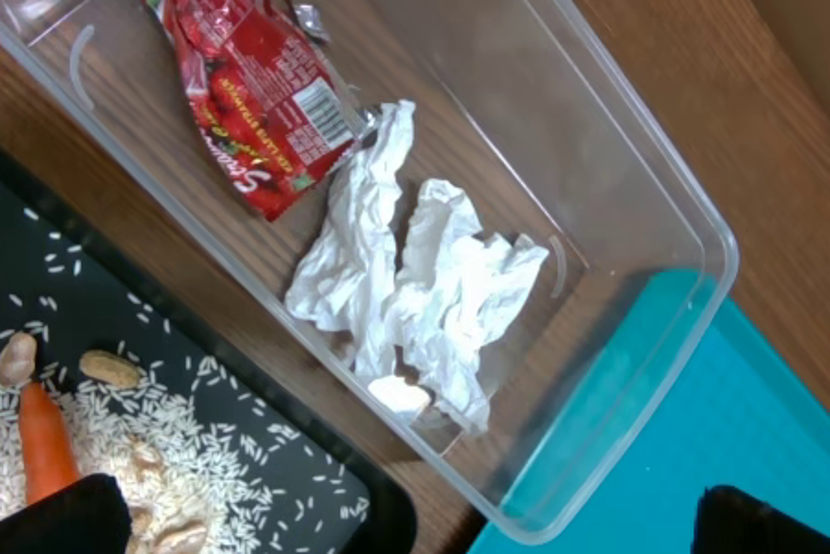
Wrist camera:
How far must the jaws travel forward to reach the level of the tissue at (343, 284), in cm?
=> The along-axis distance from the fingertips to the tissue at (343, 284) works out to 19.8 centimeters.
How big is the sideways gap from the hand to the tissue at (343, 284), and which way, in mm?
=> The lateral shift required before the jaws line up with the tissue at (343, 284) is 34 millimeters left.
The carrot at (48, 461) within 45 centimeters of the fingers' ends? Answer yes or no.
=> Yes.
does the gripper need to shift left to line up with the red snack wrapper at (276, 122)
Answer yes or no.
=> Yes.
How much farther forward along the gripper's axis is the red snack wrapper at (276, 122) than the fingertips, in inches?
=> The red snack wrapper at (276, 122) lies ahead of the gripper tips, along the gripper axis, by 8.5 inches.
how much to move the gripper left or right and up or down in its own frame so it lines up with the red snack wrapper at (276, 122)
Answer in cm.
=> Aligning the claw with the red snack wrapper at (276, 122) in the gripper frame takes 6.3 centimeters left and 2.2 centimeters up.
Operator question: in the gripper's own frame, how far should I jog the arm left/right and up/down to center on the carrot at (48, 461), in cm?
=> Aligning the claw with the carrot at (48, 461) in the gripper's own frame takes 14.9 centimeters left and 9.6 centimeters down.
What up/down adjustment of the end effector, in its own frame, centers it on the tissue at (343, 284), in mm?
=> In the tool frame, the vertical correction needed to align with the tissue at (343, 284) is 53 millimeters down.
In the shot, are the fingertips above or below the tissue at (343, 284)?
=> In the shot, the fingertips are below the tissue at (343, 284).
